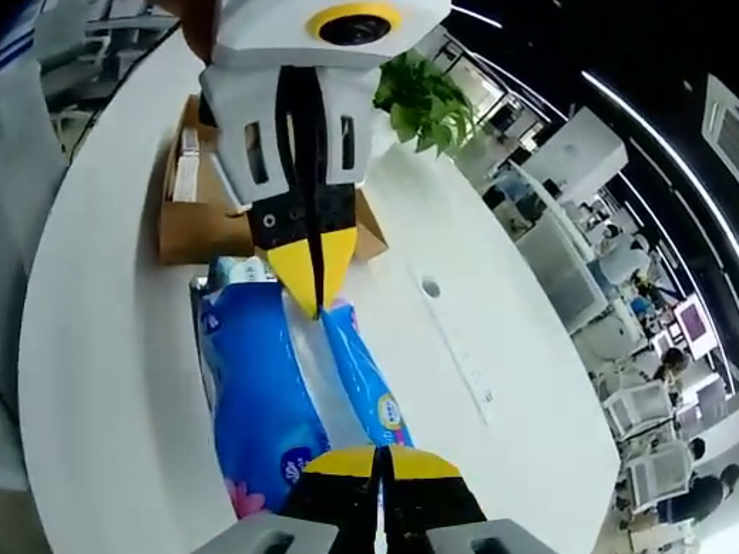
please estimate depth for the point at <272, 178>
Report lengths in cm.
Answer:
~11.7cm.
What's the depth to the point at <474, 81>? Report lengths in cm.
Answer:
~507.1cm.
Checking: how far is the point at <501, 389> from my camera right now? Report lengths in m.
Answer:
~0.458m.
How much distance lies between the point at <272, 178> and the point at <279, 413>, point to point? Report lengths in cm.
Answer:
~9.8cm.
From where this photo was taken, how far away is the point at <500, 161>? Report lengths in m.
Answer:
~5.049m.
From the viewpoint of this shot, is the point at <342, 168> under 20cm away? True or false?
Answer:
True.
